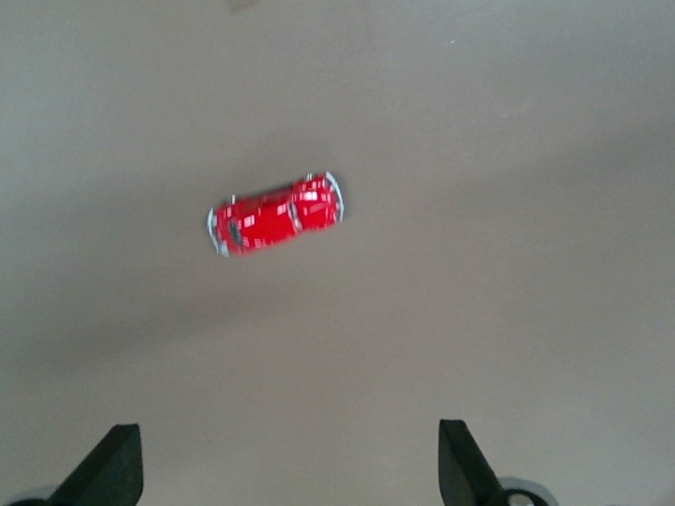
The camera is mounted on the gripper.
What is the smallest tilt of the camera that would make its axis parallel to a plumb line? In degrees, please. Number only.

20

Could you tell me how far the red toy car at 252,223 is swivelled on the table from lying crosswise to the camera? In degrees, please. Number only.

19

